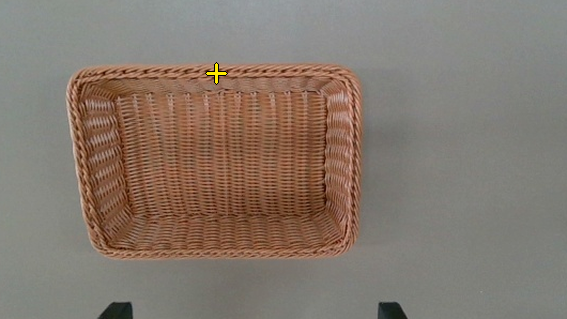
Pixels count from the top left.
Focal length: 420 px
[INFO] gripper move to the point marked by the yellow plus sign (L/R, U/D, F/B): left 66 millimetres, up 127 millimetres and forward 322 millimetres
